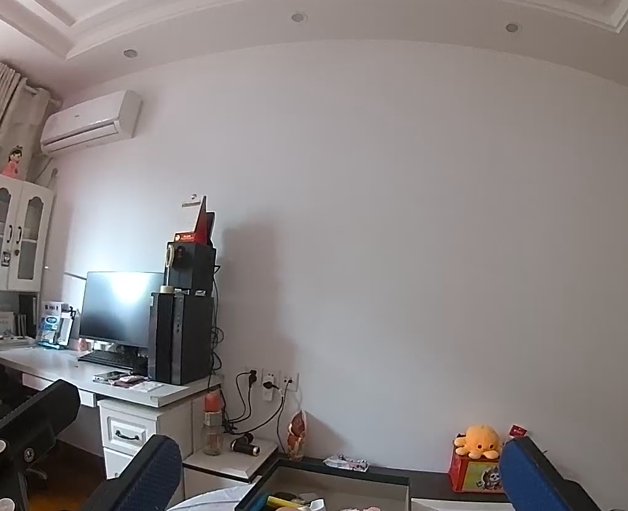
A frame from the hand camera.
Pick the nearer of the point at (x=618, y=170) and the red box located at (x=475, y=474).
the red box located at (x=475, y=474)
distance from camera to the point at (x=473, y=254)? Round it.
roughly 1.6m
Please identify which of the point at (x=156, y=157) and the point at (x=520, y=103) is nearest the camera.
the point at (x=520, y=103)
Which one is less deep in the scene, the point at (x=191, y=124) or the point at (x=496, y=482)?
the point at (x=496, y=482)
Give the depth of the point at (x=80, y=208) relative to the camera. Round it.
roughly 2.1m
